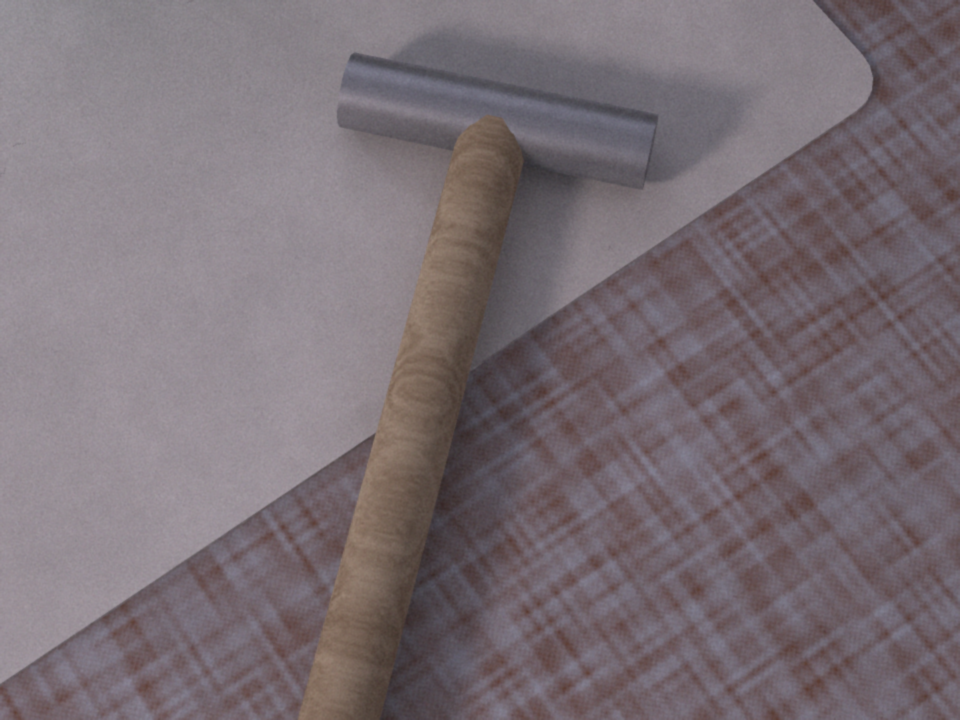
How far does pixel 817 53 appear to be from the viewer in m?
0.72

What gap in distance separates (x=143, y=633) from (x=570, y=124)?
0.736 ft

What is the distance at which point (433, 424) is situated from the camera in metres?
0.64

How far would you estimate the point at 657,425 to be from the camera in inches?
26.40

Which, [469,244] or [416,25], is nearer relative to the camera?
[469,244]

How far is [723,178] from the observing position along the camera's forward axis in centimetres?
70.4

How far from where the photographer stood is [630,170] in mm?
683

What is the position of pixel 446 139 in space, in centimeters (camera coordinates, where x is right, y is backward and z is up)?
(-1.2, -69.2, 7.7)

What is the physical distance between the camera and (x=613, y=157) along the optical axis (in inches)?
26.85

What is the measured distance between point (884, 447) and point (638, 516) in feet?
0.29

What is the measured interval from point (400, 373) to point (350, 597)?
0.256 feet

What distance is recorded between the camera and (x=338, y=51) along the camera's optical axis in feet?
2.38

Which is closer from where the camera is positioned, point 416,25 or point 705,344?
point 705,344

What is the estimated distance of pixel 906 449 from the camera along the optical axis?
0.67m

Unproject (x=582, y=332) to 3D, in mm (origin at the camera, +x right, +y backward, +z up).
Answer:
(35, -684, 10)

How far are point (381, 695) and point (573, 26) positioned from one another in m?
0.26

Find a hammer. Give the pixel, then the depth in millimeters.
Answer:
(442, 328), 655 millimeters
